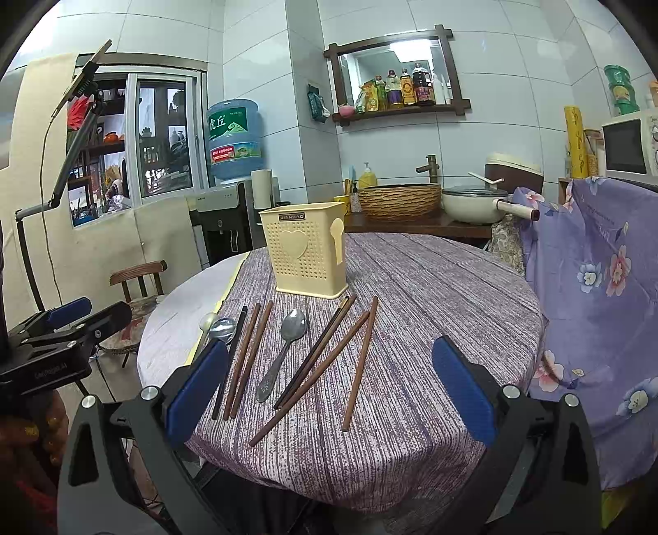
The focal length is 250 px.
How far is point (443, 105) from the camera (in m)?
0.975
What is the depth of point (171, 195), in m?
1.045
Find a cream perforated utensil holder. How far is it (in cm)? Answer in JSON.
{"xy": [304, 236], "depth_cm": 40.7}
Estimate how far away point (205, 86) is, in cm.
103.8
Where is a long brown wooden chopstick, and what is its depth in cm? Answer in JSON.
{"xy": [268, 307], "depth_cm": 41.0}
